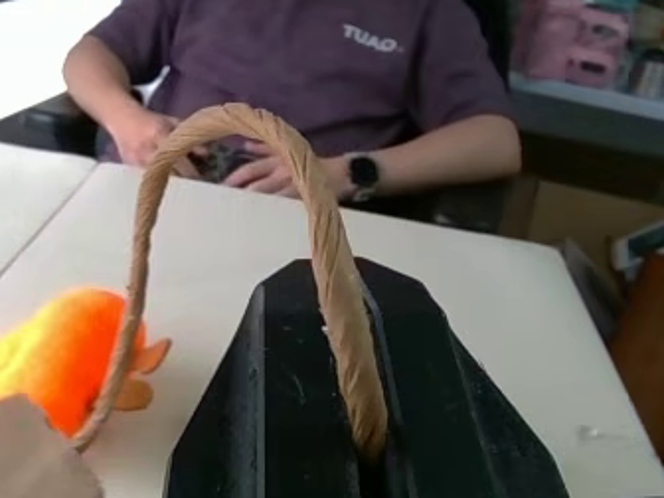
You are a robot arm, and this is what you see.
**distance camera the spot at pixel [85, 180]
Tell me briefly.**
Maybe 659 millimetres.

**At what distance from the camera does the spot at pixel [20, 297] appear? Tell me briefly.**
I'd say 475 millimetres.

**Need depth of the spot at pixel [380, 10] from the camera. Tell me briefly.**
Its depth is about 956 millimetres.

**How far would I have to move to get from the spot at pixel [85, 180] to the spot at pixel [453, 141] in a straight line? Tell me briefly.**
I'd say 448 millimetres.

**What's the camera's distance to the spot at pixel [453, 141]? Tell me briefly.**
Around 927 millimetres.

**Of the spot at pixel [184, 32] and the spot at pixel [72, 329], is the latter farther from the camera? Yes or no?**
No.

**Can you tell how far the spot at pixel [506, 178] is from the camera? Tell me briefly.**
Maybe 962 millimetres.

